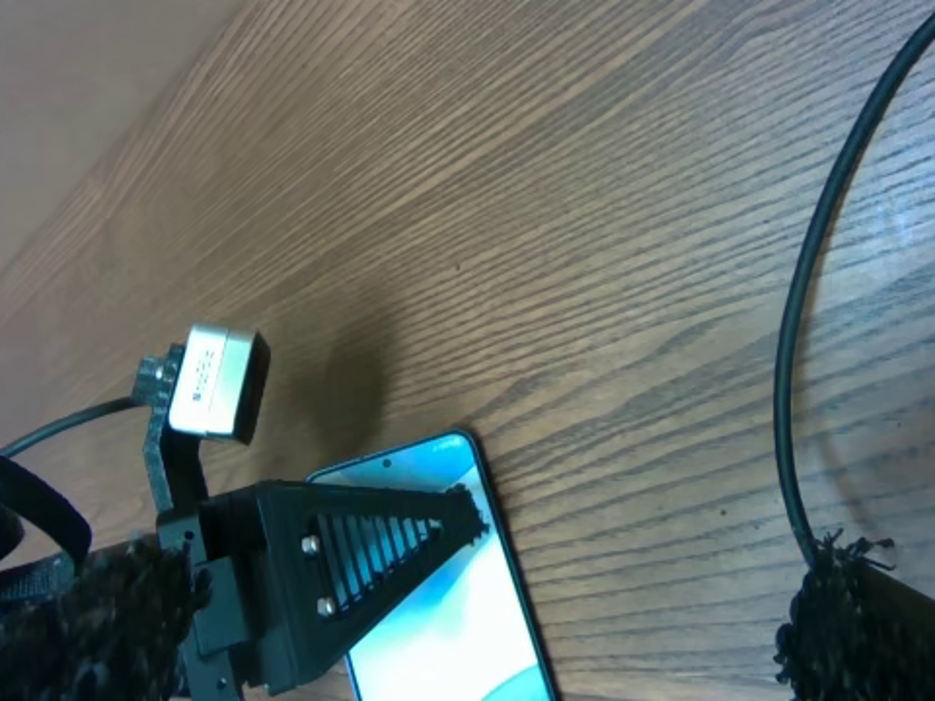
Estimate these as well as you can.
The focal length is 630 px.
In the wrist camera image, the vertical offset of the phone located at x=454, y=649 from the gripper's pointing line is 16.7 cm down.
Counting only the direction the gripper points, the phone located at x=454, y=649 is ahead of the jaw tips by 12.7 cm.
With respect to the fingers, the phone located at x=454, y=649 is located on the left.
